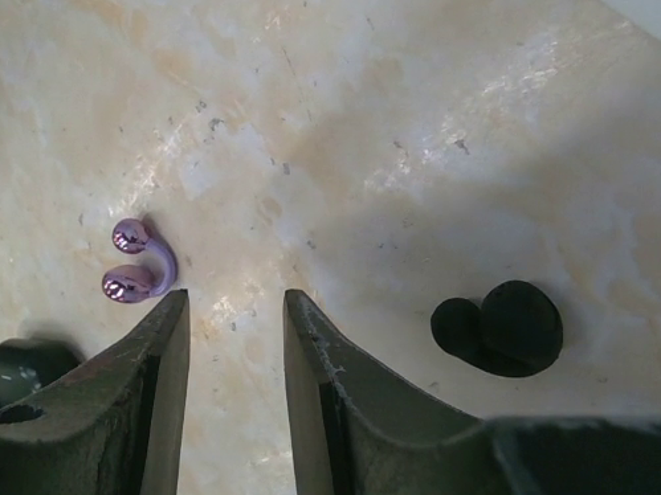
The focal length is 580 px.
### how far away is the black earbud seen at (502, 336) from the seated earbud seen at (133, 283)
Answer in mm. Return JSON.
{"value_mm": 124}

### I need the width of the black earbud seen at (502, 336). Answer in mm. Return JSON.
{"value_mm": 26}

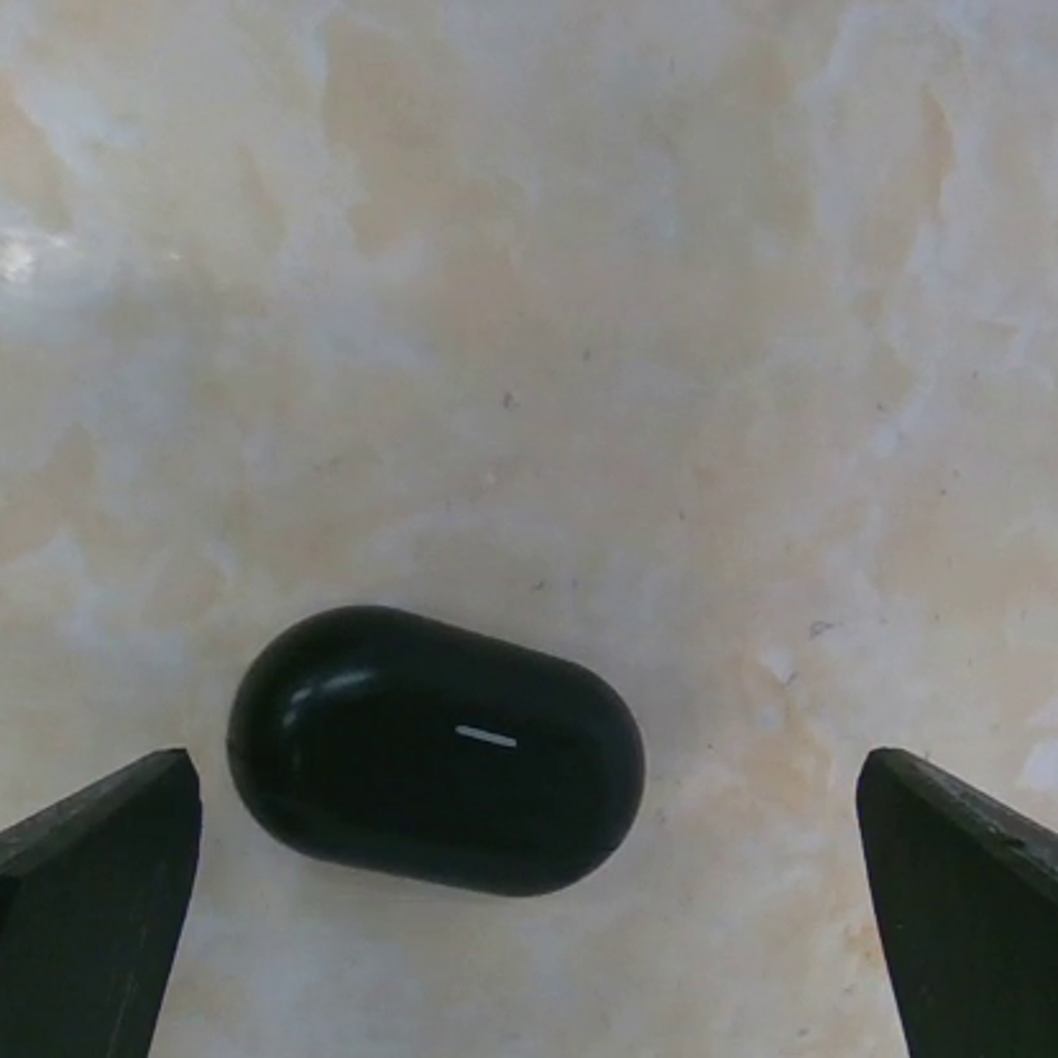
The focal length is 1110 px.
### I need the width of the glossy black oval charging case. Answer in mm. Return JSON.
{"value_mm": 38}

